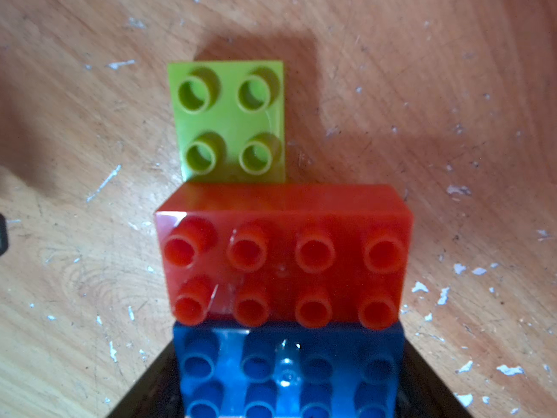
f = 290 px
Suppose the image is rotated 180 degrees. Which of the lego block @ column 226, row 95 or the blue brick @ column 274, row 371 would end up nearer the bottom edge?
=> the lego block
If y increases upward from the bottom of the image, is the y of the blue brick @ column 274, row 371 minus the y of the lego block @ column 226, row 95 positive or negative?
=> negative
